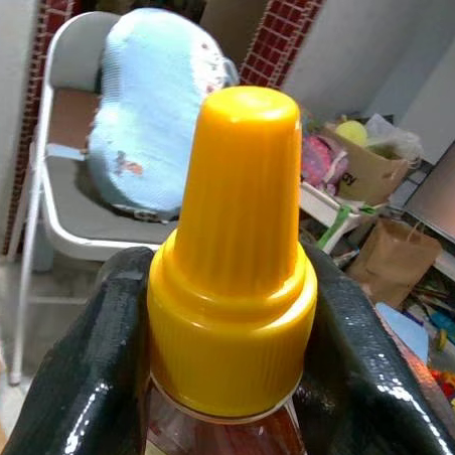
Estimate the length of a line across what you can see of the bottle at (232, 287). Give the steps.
Physical size ≈ 2.9 cm
Endpoints: (148, 280), (317, 294)
Size in the image = √((317 − 148)² + (294 − 280)²) = 170 px
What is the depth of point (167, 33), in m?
0.92
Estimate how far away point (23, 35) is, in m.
0.92
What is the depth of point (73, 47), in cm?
86.6
